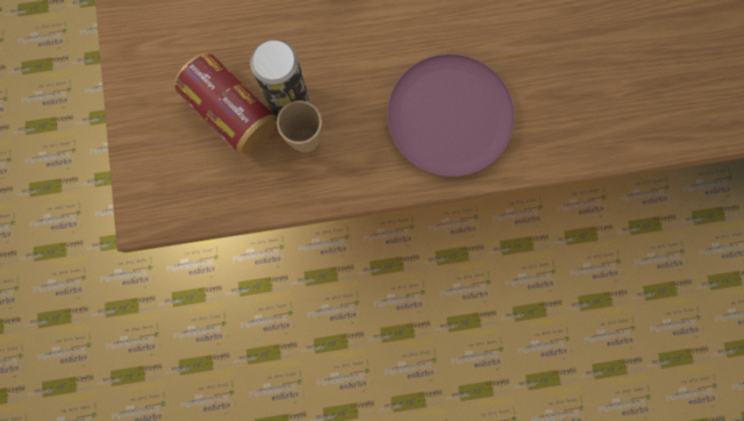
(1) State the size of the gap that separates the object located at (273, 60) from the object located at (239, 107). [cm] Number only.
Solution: 0.4
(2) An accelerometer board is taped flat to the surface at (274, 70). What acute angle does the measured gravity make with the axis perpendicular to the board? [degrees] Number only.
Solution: 0
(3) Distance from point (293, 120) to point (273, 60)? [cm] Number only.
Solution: 10.7
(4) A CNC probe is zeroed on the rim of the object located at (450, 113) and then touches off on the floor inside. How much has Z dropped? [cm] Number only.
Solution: 1.0
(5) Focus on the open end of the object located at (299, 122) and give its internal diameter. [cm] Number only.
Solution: 4.8
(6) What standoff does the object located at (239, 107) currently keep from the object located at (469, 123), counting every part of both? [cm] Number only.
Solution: 14.2
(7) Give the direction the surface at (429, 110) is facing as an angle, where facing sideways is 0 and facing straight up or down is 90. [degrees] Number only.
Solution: 90
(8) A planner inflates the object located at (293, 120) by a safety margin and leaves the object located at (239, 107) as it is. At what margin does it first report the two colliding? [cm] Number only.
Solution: 1.4
